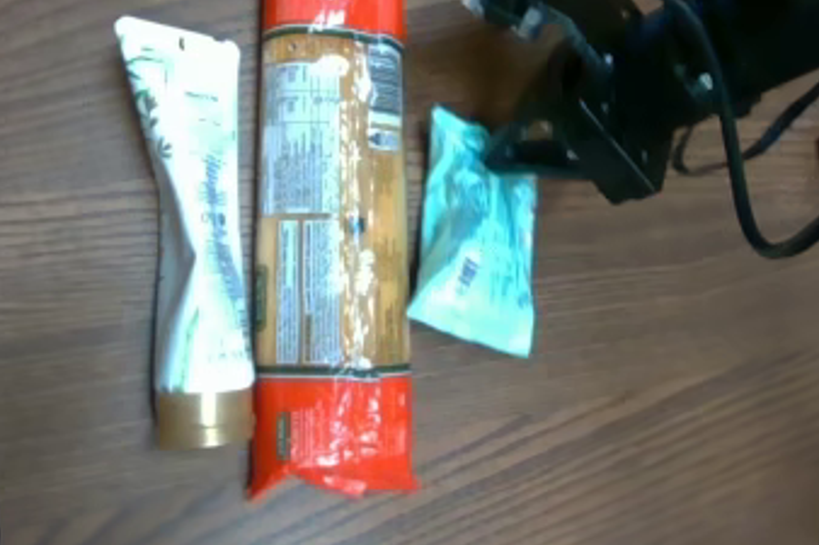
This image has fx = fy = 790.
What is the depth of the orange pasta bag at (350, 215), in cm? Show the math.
True span ≈ 7.9 cm
Edges: (258, 215), (405, 215)
Apparent span = 405 - 258 = 147 px
Depth = focal length * true span / apparent span = 790 * 7.9 / 147 = 42.5 cm
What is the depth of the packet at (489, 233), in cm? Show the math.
True span ≈ 6.5 cm
Edges: (422, 225), (530, 238)
Apparent span = sqrt((530 - 422)^2 + (238 - 225)^2) = 109 px
Depth = focal length * true span / apparent span = 790 * 6.5 / 109 = 47.1 cm
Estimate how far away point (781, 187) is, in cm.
54.5
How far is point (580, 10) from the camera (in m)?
0.364
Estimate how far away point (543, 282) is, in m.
0.483
